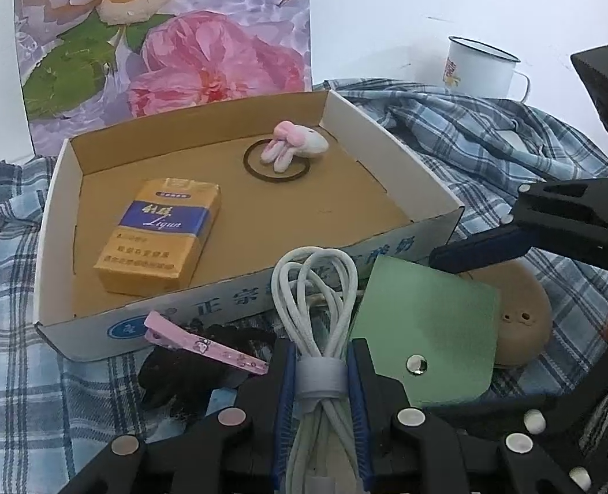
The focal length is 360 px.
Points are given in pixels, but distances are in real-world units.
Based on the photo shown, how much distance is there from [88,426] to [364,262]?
0.163 metres

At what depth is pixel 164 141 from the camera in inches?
10.93

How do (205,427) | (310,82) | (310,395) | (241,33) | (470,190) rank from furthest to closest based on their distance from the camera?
1. (310,82)
2. (241,33)
3. (470,190)
4. (310,395)
5. (205,427)

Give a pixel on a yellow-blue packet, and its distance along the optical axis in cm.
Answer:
(159, 235), 19.4 cm

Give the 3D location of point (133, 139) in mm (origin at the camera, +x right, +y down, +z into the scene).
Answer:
(-143, -90, 263)

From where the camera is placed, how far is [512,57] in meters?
0.395

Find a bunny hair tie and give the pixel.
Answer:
[295,145]

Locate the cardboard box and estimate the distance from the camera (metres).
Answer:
(58, 226), 0.183 metres

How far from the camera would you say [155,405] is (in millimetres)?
140

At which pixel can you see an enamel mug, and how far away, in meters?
[480, 67], 0.379 meters

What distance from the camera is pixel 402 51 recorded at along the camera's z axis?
1.521 feet

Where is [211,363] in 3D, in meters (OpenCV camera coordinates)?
(-0.040, 0.049, 0.141)

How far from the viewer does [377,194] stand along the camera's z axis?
10.56 inches

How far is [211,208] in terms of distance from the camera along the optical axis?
0.221 meters

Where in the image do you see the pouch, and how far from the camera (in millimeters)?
[428,324], 154 millimeters

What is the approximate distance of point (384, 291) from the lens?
6.61 inches

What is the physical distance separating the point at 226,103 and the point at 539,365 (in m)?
0.303

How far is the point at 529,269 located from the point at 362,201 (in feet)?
0.425

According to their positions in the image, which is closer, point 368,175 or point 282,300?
point 282,300

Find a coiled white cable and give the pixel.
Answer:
[318,307]

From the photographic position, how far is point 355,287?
0.447 ft
